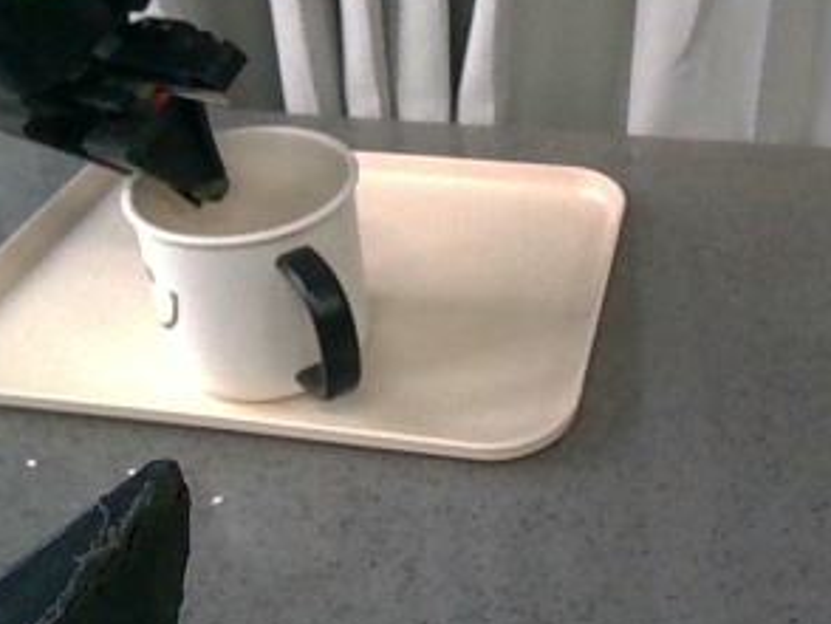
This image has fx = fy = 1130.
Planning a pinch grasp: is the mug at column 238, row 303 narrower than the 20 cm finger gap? yep
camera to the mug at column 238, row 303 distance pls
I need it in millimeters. Looks like 433 mm.
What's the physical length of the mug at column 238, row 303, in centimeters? 12.5 cm, roughly.
